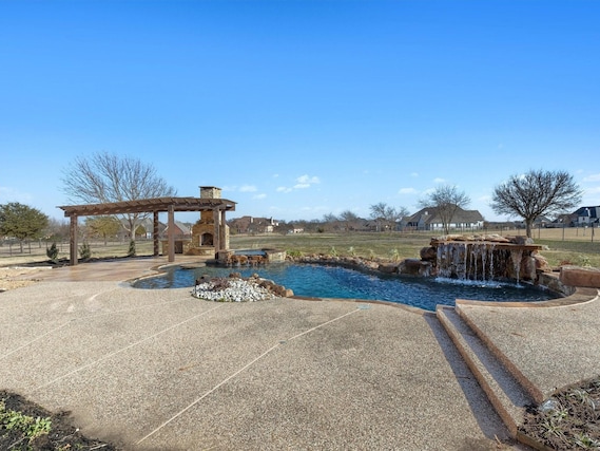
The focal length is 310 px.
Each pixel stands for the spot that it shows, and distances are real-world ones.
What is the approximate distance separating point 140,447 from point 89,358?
2.22m

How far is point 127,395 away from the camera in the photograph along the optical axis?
314 cm

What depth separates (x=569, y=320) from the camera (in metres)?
4.62

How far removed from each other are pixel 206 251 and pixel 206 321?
12767mm

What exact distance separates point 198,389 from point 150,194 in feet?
81.8

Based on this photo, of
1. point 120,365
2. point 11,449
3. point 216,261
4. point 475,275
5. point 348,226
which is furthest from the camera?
point 348,226

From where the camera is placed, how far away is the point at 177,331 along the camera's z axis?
16.3ft

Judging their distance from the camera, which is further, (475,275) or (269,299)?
(475,275)

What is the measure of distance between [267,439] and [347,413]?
722 millimetres

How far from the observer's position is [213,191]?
18002mm

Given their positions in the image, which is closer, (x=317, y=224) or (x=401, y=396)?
(x=401, y=396)

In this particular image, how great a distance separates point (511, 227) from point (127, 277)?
66.1 meters

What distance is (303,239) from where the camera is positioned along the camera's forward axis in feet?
108

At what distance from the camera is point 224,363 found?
3.74 metres

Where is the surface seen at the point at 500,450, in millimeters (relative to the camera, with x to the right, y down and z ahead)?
(1455, 1632, 2167)

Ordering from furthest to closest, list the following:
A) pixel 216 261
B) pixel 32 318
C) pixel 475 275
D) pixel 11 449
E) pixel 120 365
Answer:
pixel 216 261, pixel 475 275, pixel 32 318, pixel 120 365, pixel 11 449

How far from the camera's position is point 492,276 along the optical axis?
10.5m

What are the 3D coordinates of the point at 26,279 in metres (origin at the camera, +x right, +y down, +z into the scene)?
(-8.76, 1.74, 10.23)

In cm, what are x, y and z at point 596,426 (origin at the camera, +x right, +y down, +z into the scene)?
(220, 149, 219)

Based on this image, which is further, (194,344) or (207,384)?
(194,344)

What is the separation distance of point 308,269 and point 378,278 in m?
3.28

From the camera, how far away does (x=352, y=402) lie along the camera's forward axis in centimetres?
281

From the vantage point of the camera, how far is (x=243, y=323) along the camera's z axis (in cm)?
527
